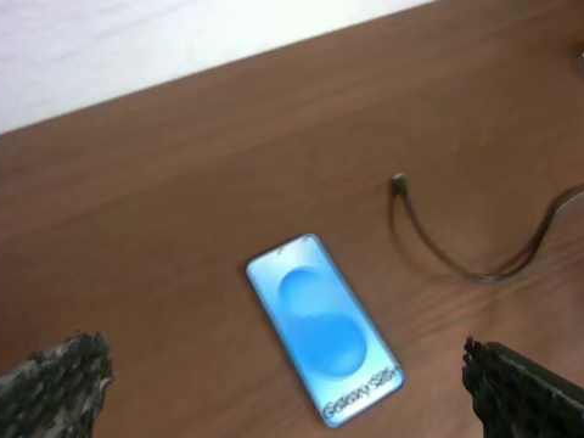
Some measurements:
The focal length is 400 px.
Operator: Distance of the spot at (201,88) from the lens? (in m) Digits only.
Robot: 0.504
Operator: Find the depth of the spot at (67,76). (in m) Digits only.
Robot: 0.447
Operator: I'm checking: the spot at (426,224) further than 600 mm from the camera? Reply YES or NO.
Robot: NO.
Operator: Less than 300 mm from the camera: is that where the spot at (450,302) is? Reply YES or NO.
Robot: NO.
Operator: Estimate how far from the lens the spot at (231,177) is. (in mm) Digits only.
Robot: 434
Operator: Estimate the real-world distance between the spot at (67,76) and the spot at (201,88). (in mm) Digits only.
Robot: 150
